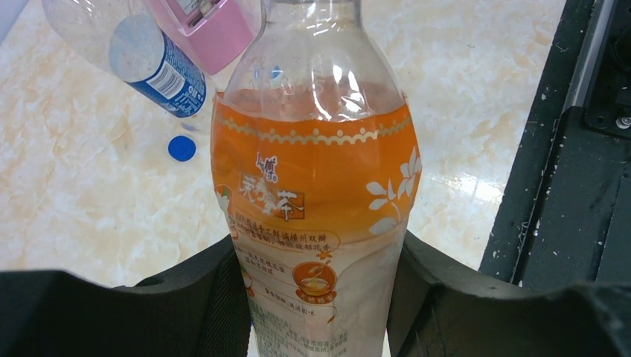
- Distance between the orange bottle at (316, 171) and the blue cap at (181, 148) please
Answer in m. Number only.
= 0.357
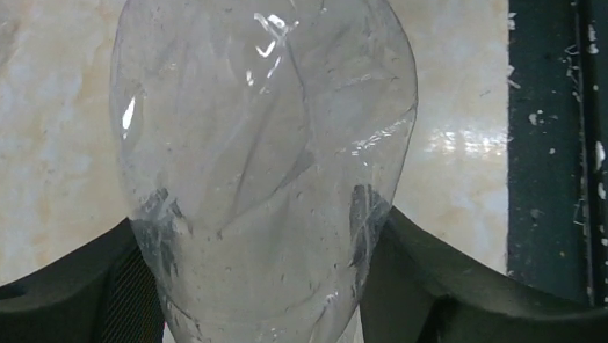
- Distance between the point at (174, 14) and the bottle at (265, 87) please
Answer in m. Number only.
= 0.019
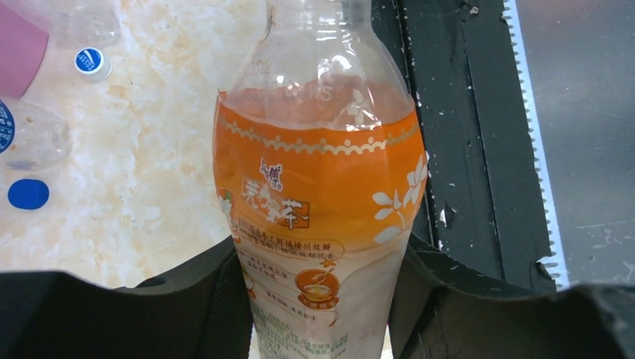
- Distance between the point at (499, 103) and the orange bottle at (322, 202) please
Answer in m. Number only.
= 0.346
